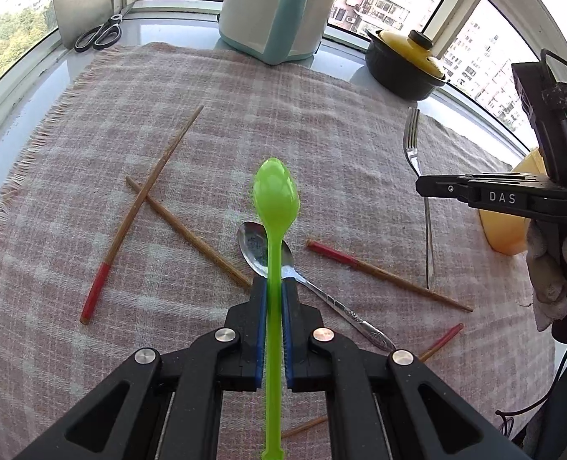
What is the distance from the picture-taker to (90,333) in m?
0.13

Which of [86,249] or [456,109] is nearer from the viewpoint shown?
[86,249]

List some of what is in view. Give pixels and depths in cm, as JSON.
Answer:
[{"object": "green plastic spoon", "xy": [274, 194], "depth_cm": 12.6}, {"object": "pink plaid cloth", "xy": [312, 131], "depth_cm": 26.9}, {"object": "metal spoon", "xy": [260, 248], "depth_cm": 18.5}]

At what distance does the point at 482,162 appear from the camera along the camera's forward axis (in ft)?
1.32

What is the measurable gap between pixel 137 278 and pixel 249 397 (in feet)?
0.37

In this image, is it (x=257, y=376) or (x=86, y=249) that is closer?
(x=257, y=376)

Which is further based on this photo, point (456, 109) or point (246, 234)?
point (456, 109)

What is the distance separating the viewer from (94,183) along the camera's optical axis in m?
0.18

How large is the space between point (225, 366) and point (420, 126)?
0.43 meters

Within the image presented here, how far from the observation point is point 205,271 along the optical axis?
17.7 cm

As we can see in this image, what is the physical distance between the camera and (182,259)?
0.577 ft

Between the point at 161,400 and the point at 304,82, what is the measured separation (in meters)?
0.37

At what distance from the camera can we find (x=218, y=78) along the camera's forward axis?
271 mm

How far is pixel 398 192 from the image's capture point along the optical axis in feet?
0.89

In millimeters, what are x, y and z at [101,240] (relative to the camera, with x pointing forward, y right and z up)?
(161, -138, -9)

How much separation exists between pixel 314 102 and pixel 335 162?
0.10 m

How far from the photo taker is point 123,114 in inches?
8.33

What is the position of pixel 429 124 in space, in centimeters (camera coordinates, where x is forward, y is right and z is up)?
(38.0, 26.6, 18.6)
